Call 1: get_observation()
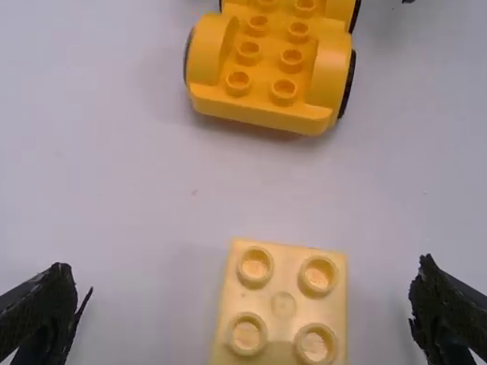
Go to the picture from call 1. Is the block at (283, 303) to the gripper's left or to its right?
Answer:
Right, that's it.
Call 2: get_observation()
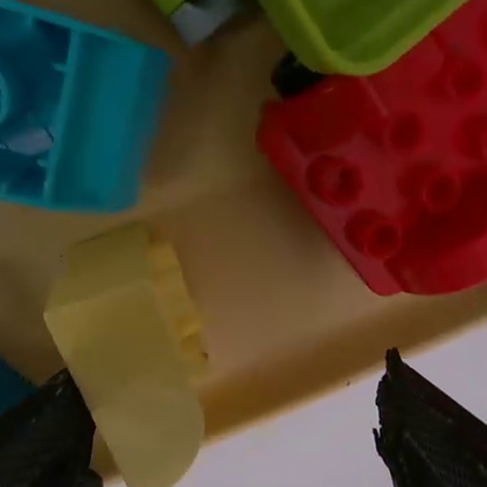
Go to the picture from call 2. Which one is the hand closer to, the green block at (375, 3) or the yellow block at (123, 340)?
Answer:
That's the yellow block.
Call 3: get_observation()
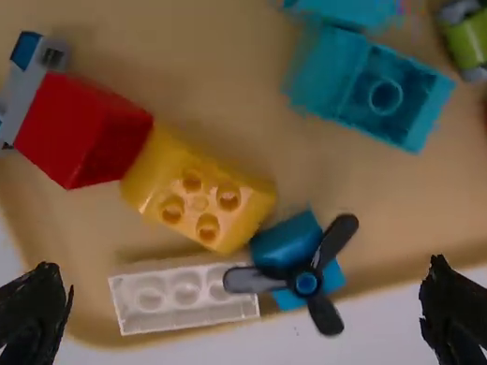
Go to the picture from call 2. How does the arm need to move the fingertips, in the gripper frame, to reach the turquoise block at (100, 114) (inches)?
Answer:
0.9 inches to the left, 2.1 inches up and 0.4 inches forward to get there.
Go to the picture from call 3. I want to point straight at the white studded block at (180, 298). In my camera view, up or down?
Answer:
The gripper should go down.
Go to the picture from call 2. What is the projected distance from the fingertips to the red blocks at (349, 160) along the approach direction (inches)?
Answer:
The red blocks at (349, 160) is 0.6 inches ahead.
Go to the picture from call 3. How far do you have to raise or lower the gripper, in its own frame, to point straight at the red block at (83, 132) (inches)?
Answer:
That's 0.9 inches up, gripper frame.
